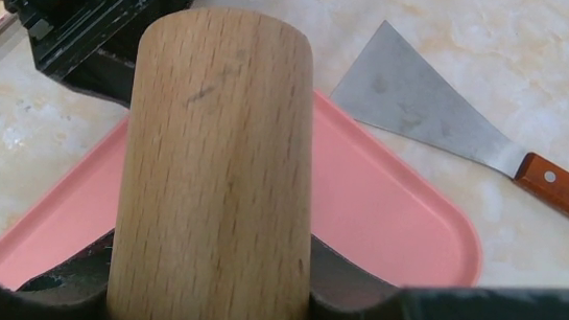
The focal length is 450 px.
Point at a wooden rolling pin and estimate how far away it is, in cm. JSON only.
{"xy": [210, 264], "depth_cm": 6.6}
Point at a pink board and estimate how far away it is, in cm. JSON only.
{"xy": [385, 220], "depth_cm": 27.9}
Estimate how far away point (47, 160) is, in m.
0.28
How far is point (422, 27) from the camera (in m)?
0.33
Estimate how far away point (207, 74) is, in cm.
7.4
